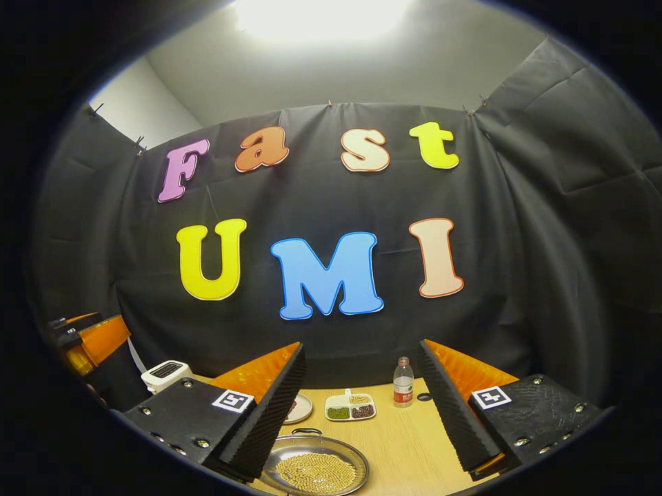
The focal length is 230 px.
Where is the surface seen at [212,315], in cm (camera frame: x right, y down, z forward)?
(-45.1, 27.5, 70.4)

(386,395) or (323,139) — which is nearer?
(386,395)

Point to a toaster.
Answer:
[166, 375]

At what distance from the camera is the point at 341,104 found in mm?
788

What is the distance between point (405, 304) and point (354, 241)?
0.29 m

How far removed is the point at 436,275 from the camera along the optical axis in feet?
2.19

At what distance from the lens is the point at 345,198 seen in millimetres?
723

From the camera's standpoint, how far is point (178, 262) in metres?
0.73

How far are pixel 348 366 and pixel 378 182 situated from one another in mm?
733

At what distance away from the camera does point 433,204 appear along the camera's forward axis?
700 mm

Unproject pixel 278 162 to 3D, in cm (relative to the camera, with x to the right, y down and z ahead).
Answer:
(-20.4, -35.7, 75.4)

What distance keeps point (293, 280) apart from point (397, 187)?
50.2 centimetres

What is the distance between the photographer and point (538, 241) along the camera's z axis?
1.524 ft

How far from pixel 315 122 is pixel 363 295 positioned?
0.78 m

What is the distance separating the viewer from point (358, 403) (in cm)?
54.6

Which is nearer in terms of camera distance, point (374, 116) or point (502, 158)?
point (502, 158)

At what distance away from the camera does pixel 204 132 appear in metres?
0.81
